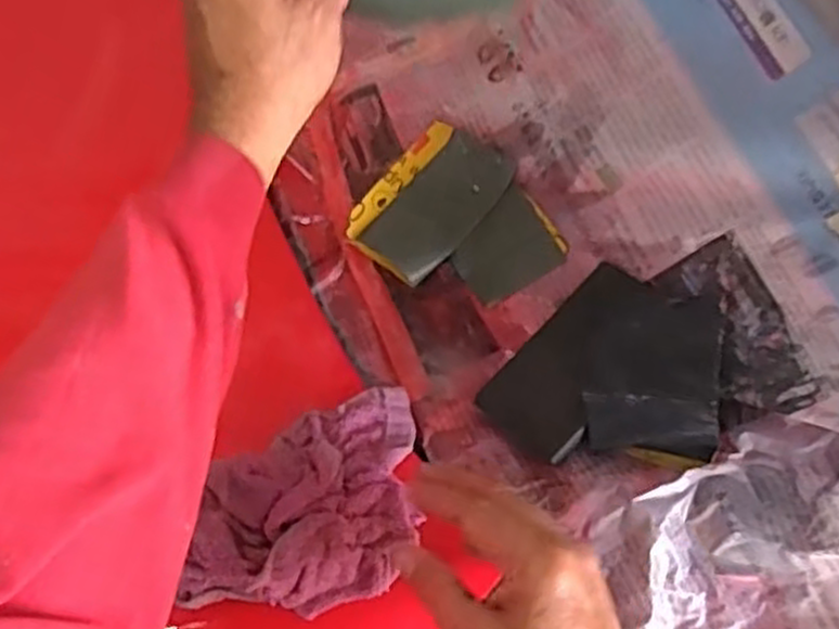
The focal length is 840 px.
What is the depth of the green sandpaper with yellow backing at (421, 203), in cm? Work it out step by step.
Edges: (483, 140), (376, 262)
Real size ~ 11.5 cm
Size in the image = sqrt((483 - 376)**2 + (262 - 140)**2) = 162 px
Distance from the camera = focal length * real size / size in the image = 840 * 11.5 / 162 = 59.6 cm
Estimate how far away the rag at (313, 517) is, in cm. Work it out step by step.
Edges: (197, 517), (420, 518)
Real size ~ 13.3 cm
Size in the image = sqrt((420 - 197)**2 + (518 - 517)**2) = 223 px
Distance from the camera = focal length * real size / size in the image = 840 * 13.3 / 223 = 50.1 cm
